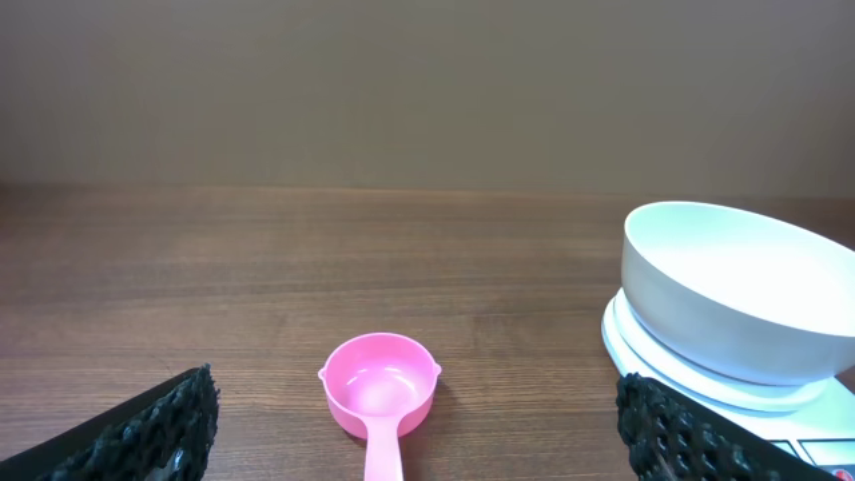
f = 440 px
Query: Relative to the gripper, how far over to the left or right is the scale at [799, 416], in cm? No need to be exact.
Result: 24 cm to the right.
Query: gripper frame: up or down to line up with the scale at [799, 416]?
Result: Down.
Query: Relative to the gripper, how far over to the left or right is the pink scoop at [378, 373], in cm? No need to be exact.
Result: 4 cm to the left.
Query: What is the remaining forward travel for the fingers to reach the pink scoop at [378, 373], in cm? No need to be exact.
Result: Roughly 17 cm.
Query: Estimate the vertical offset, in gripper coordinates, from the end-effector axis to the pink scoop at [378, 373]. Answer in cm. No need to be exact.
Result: 15 cm down.
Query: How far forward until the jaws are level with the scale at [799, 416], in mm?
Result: Roughly 129 mm.
